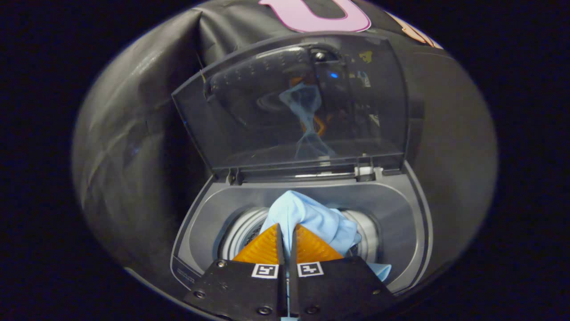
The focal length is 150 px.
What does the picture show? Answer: A gripper with orange fingers is at a light-blue cloth in the opening of what looks like a small top-loading washer with its see-through lid raised.
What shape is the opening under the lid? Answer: Rounded, roughly oval
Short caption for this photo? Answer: Gripper over an open-lidded washer
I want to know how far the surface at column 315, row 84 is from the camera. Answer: The surface at column 315, row 84 sits 14.9 cm from the camera.
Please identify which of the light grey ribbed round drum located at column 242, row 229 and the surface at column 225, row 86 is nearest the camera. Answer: In the depth comparison of the light grey ribbed round drum located at column 242, row 229 and the surface at column 225, row 86, the closer one is the surface at column 225, row 86.
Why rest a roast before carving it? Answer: To help it keep its juices
